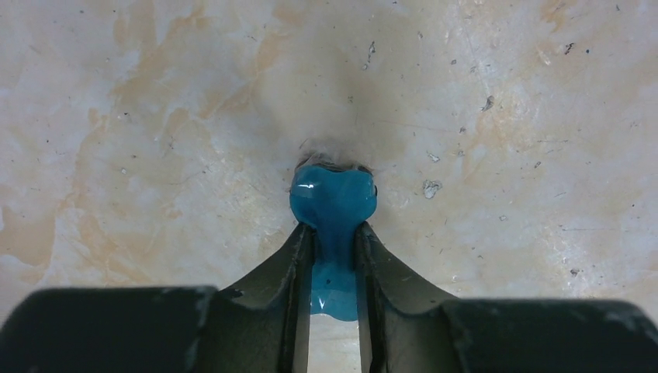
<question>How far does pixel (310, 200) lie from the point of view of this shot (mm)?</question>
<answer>130</answer>
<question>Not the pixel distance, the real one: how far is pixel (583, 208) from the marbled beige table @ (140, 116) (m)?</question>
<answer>0.205</answer>
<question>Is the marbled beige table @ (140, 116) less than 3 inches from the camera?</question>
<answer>No</answer>
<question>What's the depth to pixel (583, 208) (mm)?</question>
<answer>156</answer>
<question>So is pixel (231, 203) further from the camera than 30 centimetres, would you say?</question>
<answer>No</answer>
